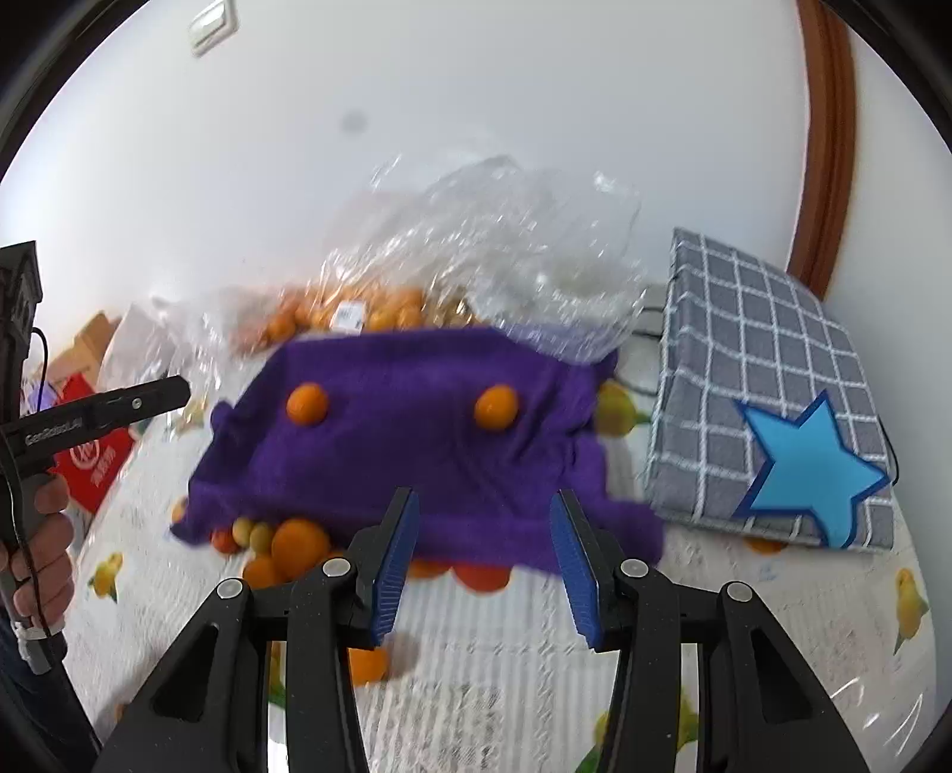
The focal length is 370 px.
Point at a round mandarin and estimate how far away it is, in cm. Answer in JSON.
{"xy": [497, 406], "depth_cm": 27.8}
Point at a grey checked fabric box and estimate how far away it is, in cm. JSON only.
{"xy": [748, 333], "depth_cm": 27.8}
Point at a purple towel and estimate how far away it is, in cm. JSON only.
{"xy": [398, 425], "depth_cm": 31.1}
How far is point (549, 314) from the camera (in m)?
0.333
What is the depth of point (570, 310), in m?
0.327
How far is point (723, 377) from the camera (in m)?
0.267
